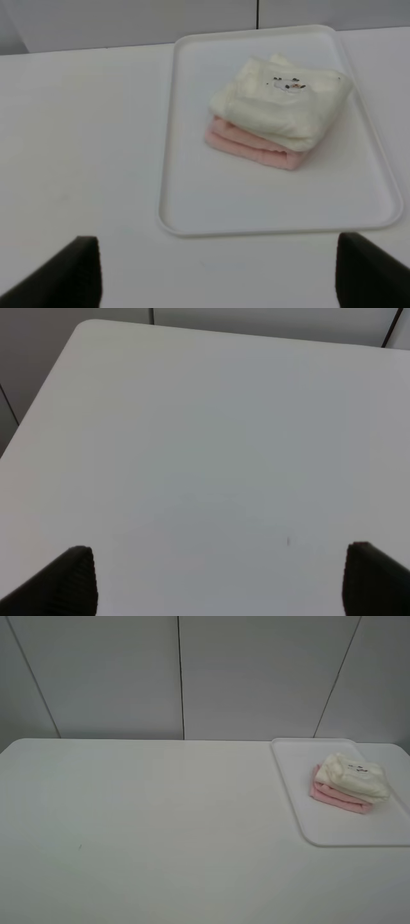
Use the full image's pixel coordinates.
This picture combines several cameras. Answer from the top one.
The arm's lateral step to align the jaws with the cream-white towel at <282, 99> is 9.4 cm to the right.
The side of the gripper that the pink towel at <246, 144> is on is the right.
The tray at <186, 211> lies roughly 31.8 cm from the fingertips.
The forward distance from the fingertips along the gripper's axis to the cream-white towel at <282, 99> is 33.3 cm.
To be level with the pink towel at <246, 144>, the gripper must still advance 32.5 cm.
